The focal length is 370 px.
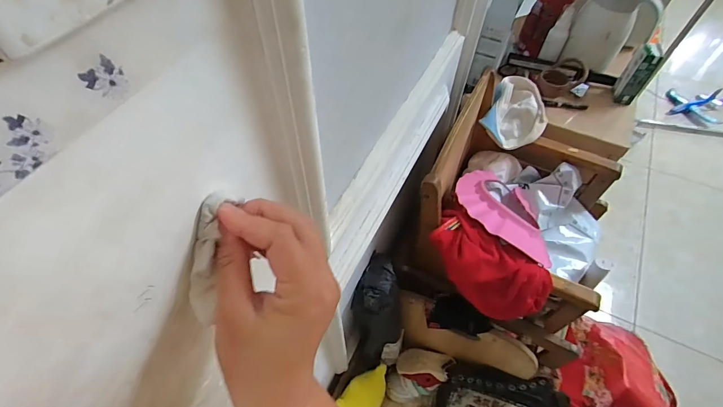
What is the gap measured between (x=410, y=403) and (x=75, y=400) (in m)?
0.925

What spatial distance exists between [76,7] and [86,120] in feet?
0.122

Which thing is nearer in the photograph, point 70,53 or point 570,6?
point 70,53

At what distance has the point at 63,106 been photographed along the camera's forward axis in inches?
4.70

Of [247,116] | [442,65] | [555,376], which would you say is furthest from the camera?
[555,376]

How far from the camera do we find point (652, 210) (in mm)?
2204

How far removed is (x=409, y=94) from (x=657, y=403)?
3.762 feet

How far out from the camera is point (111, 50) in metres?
0.126

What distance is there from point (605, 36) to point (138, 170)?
1.084 meters

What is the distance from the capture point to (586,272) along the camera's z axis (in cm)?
88.6

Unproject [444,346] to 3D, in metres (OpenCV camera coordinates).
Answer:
(0.193, 0.333, 0.866)

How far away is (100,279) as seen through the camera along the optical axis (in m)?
0.159

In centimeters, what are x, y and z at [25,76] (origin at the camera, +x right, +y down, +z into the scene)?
(-9.6, -3.6, 10.7)

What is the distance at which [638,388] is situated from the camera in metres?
1.026

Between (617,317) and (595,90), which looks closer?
(595,90)

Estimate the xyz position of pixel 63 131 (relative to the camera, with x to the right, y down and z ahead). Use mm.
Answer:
(-98, -24, 122)

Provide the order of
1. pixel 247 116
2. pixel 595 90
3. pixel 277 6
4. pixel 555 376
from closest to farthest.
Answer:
pixel 277 6 → pixel 247 116 → pixel 595 90 → pixel 555 376

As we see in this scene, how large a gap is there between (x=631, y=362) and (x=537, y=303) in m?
0.703

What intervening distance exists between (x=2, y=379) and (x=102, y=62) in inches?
4.76

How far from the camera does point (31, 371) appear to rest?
0.480 feet

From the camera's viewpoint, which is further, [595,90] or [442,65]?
[595,90]

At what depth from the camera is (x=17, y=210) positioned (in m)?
0.120

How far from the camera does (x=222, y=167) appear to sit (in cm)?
20.7
